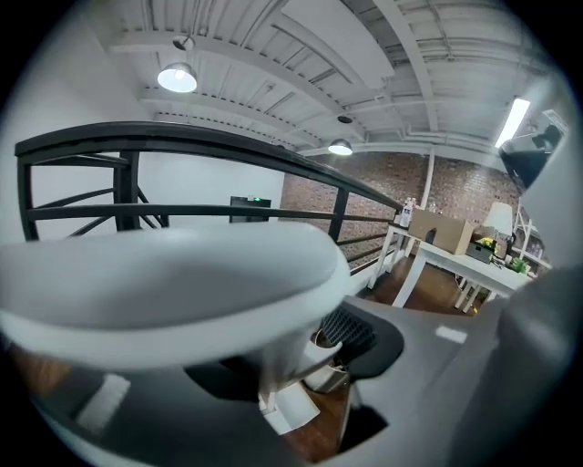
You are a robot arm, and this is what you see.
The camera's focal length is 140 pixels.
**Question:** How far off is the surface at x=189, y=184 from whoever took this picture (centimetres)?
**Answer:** 411.0 cm

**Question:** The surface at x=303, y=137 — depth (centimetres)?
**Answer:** 428.5 cm

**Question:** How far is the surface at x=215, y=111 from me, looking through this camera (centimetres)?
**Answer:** 315.2 cm

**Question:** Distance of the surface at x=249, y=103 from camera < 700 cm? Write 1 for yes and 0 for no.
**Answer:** 1

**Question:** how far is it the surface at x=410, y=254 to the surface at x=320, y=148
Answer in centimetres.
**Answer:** 450.7 cm

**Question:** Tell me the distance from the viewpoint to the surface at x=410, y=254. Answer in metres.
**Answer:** 2.681 m

